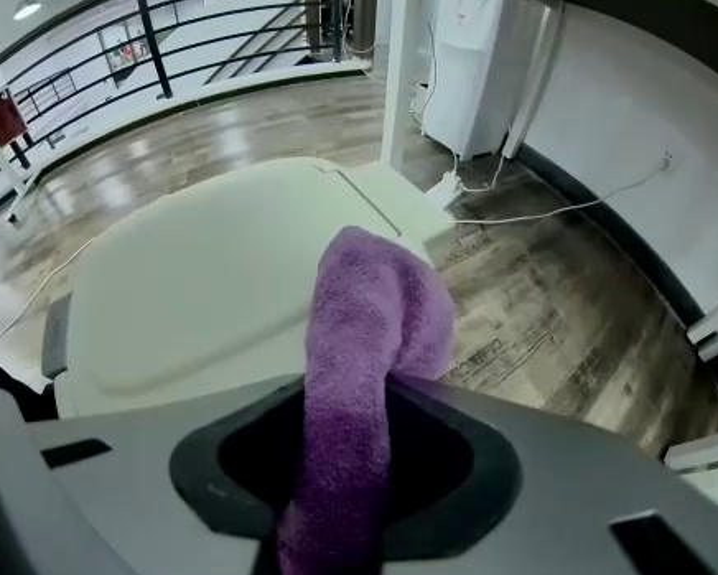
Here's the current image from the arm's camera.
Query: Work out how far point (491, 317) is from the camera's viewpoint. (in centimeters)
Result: 57.5 centimeters.
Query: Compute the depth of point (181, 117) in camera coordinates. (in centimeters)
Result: 121.6 centimeters.
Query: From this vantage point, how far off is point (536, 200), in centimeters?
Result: 83.4 centimeters.
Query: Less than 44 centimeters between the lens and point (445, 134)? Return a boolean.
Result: False
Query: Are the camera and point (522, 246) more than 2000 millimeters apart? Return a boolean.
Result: False
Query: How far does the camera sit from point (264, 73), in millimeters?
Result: 1485 millimeters.
